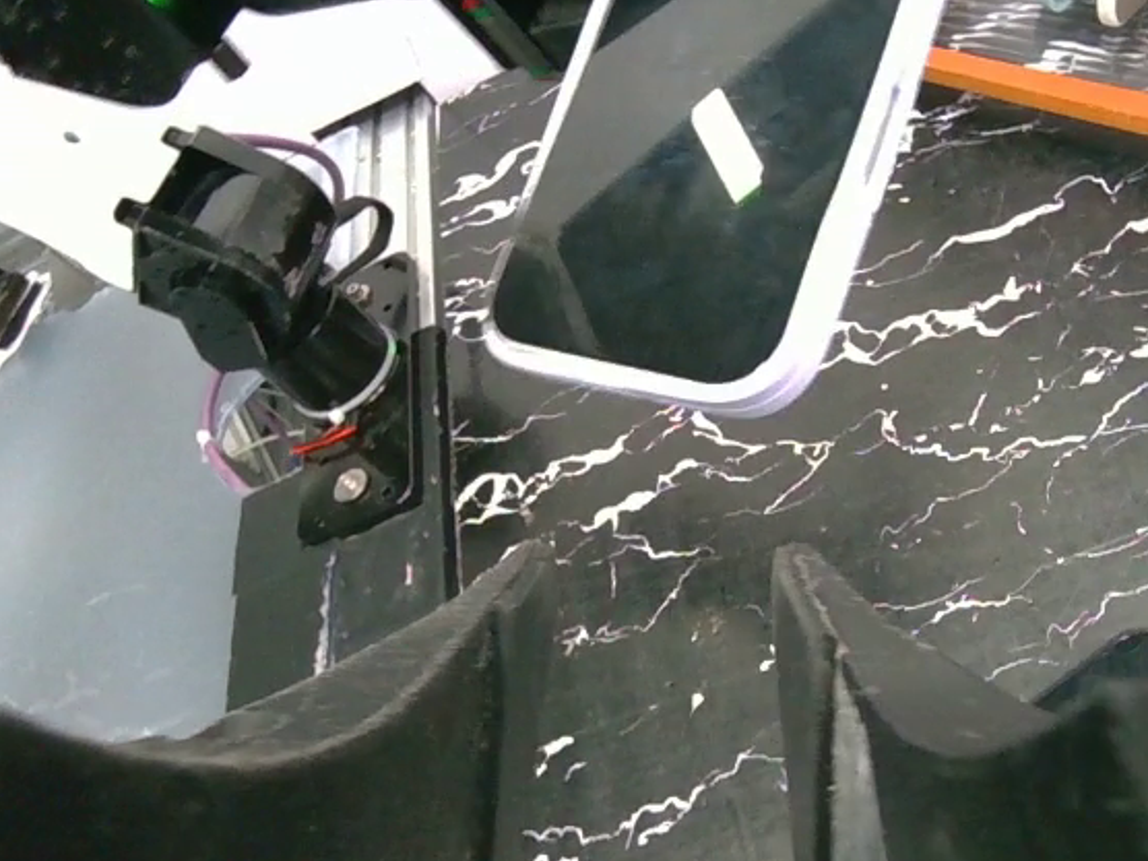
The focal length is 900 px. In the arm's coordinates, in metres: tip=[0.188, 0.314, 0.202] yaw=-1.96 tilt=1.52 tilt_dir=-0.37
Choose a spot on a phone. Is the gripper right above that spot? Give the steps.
Phone: pixel (740, 85)
Where the gripper would land: (879, 831)
Offset right in the image ≈ 0.027 m (measured in the arm's xy plane; from this camera angle, the point appears left of the landing spot)
Offset up in the image ≈ 0.079 m
Image right, in the arm's axes = (cos(yaw), sin(yaw)) = (cos(-1.96), sin(-1.96)) = (-0.379, -0.925)
Image up, in the arm's axes = (-sin(yaw), cos(yaw)) = (0.925, -0.379)
Move = offset right · image right + offset up · image up = 0.027 · (-0.379, -0.925) + 0.079 · (0.925, -0.379) = (0.063, -0.055) m
New position = tip + move = (0.188, 0.314) + (0.063, -0.055) = (0.251, 0.259) m
Length of the move = √(0.063² + (-0.055)²) = 0.084 m
Lined up (within 0.02 m)? 0.084 ≥ 0.02, so no
